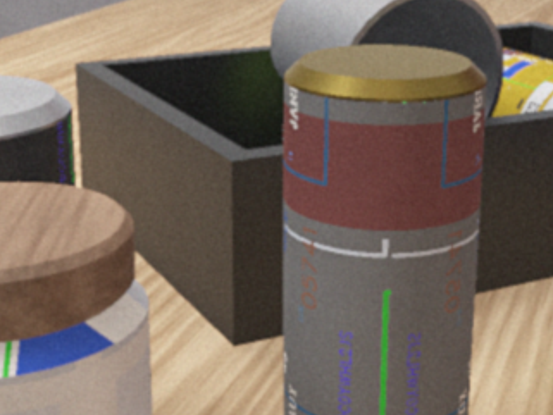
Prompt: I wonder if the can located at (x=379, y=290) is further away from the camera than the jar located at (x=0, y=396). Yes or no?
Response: Yes

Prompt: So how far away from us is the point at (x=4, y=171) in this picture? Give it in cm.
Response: About 28.6 centimetres

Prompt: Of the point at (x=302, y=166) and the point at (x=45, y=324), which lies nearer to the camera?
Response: The point at (x=45, y=324)

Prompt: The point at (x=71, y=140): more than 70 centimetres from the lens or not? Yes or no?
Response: No

